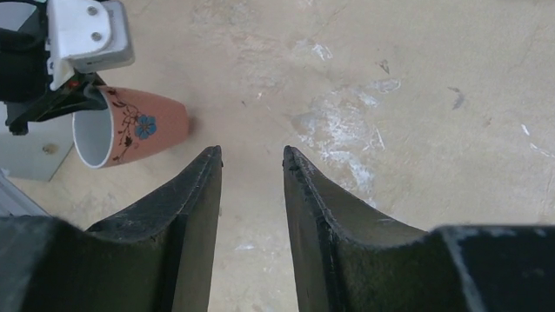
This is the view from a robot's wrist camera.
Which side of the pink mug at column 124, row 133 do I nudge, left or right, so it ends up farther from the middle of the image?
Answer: Right
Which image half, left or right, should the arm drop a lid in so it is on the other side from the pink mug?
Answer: Right
